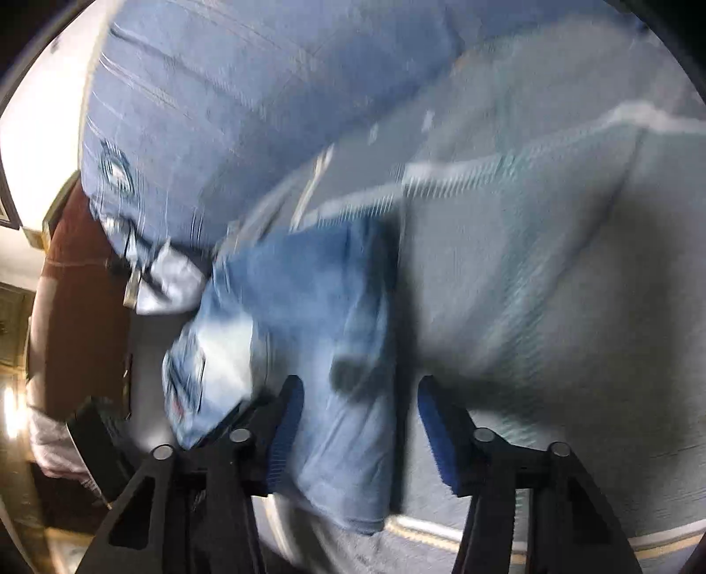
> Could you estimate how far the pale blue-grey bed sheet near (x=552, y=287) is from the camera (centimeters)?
8.8 centimeters
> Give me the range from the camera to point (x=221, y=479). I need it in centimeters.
5.4 centimeters
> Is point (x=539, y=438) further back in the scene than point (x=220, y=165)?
no
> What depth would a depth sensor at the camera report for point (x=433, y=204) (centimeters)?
13.4 centimeters
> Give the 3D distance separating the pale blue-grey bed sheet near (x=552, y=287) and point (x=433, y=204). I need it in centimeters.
7.6 centimeters
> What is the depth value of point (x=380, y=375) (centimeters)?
12.3 centimeters
